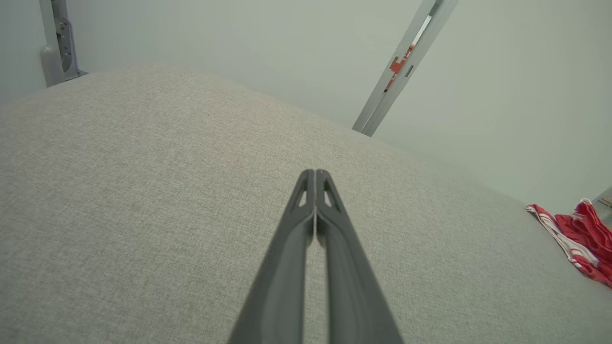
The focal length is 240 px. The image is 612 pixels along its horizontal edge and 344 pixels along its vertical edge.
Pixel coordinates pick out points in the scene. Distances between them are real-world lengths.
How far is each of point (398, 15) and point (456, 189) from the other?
47.4cm

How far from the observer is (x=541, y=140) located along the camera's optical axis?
745 millimetres

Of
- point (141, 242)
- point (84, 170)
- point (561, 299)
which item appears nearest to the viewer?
point (141, 242)

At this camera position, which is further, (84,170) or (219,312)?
(84,170)

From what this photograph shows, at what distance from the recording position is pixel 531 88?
66.0 cm

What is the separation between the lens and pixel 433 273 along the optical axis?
248mm

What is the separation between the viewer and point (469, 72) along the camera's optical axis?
25.89 inches

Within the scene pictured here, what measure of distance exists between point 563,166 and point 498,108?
38.0 centimetres

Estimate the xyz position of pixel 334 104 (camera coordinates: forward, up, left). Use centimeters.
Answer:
(76.0, 19.3, -9.4)

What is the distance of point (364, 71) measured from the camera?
693 mm

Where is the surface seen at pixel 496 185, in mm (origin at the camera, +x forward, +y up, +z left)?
(859, -82, -717)

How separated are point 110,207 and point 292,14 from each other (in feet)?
2.105

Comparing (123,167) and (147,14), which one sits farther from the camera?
(147,14)

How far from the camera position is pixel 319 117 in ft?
1.550

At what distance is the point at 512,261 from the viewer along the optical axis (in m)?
0.318

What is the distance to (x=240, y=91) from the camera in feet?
1.391

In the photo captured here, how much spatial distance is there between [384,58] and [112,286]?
0.737 m
